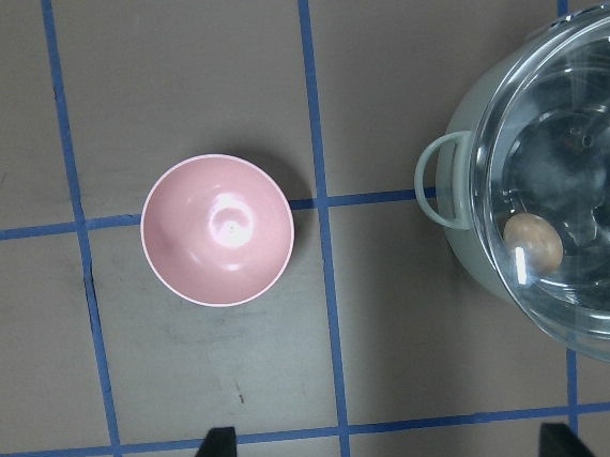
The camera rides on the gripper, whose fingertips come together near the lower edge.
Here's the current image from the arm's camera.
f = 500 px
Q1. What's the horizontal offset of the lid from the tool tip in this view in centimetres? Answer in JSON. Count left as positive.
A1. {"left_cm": -20.0}

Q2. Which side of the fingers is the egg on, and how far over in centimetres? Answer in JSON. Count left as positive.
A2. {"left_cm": -14.3}

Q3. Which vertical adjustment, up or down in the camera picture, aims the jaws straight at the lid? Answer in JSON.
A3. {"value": "up"}

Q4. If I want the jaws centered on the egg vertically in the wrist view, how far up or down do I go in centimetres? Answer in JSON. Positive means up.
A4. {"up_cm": 4.7}

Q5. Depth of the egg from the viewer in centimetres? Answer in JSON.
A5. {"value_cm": 41.4}

